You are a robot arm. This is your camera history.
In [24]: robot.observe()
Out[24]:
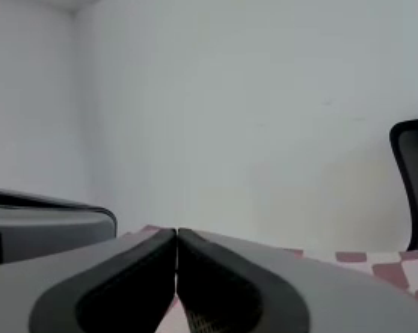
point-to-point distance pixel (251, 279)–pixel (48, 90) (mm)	1611
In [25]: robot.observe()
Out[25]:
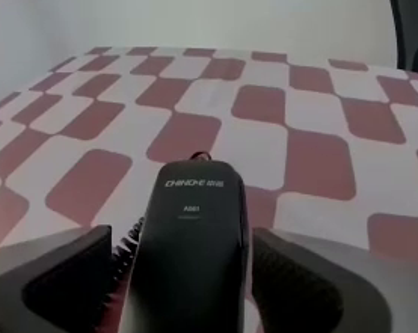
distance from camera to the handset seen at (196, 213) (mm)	119
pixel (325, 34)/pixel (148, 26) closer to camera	pixel (325, 34)
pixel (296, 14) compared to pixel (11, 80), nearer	pixel (296, 14)
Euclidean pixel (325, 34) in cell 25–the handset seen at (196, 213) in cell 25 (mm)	957
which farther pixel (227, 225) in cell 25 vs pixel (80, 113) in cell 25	pixel (80, 113) in cell 25
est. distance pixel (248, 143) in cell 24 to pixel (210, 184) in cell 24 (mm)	295
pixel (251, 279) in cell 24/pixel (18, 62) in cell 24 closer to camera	pixel (251, 279) in cell 24
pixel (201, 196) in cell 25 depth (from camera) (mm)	126
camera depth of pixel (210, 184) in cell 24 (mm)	1209
